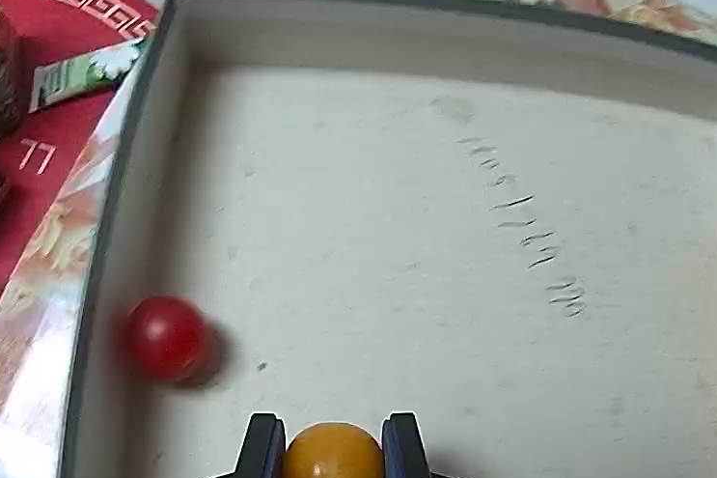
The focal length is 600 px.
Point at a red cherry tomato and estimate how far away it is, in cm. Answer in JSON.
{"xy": [164, 331], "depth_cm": 14.0}
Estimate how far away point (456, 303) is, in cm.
16.1
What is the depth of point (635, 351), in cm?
15.8
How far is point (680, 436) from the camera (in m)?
0.149
